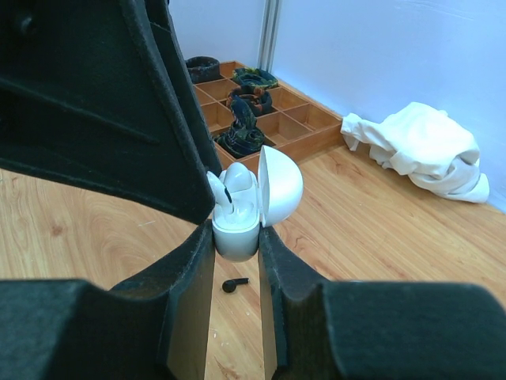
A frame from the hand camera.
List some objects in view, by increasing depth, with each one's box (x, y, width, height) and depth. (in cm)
1. black earbud: [222, 278, 27, 15]; 33.4 cm
2. white cloth: [342, 102, 147, 101]; 46.3 cm
3. wooden compartment tray: [194, 61, 149, 112]; 55.2 cm

